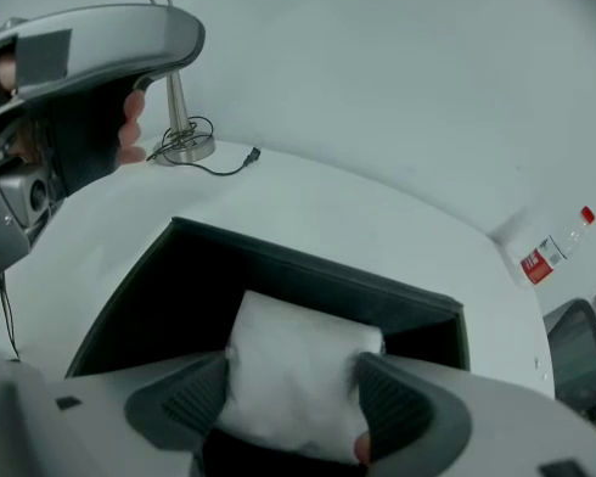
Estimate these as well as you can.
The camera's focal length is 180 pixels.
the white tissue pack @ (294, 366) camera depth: 8.3cm
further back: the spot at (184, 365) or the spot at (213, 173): the spot at (213, 173)
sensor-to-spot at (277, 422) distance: 6.6cm
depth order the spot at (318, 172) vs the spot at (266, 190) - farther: the spot at (318, 172)
